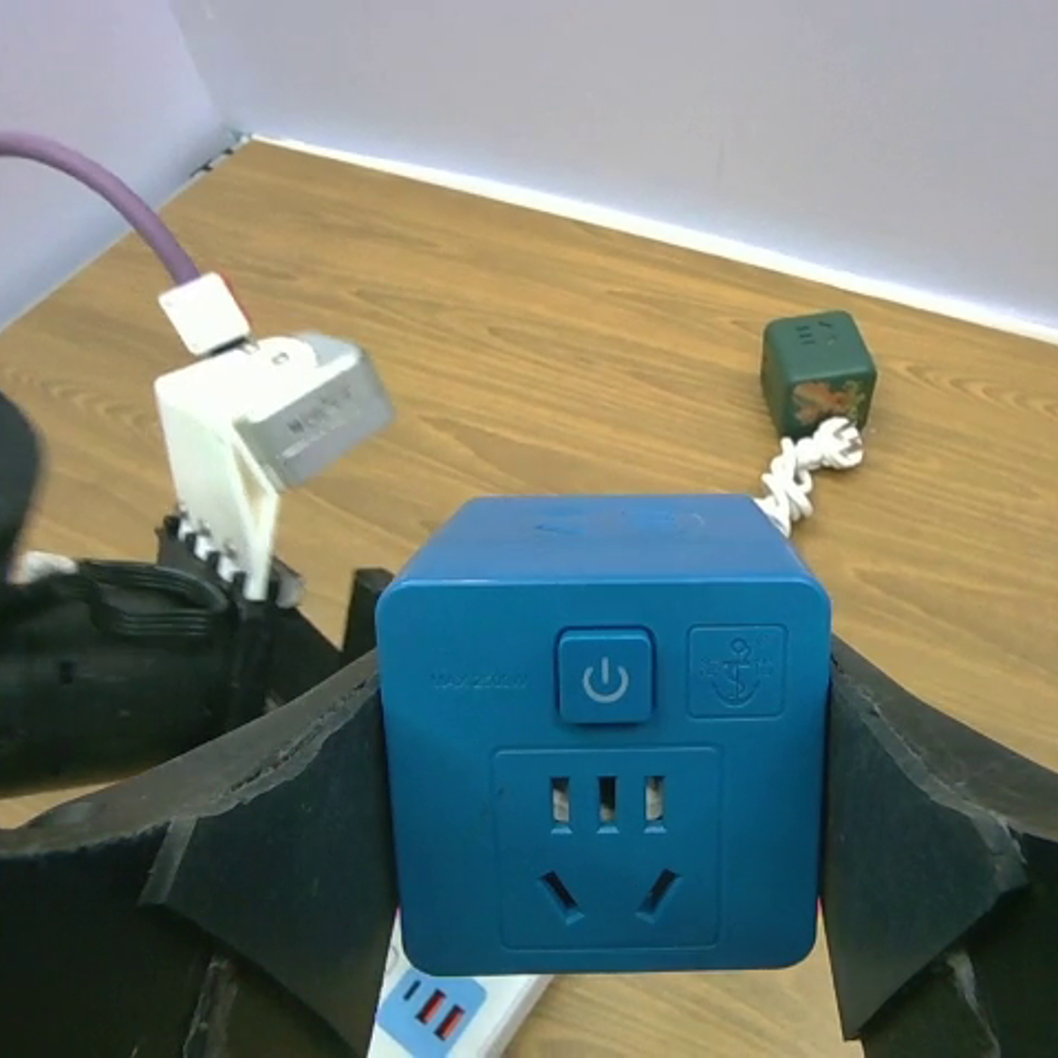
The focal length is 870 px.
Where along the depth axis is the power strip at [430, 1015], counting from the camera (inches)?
I'd estimate 14 in.
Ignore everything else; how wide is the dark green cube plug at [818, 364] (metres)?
It's about 0.07 m across.
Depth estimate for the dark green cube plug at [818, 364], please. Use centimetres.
About 51 cm.
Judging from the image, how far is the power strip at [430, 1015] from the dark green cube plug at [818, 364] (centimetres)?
Looks like 38 cm.
